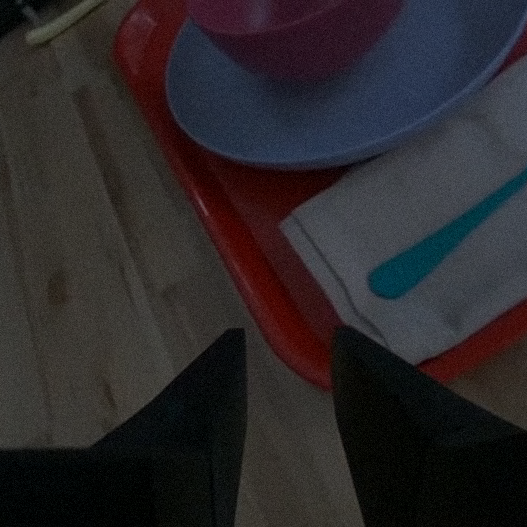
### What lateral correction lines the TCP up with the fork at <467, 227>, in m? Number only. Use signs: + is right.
+0.106

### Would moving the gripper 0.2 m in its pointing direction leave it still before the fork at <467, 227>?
nope

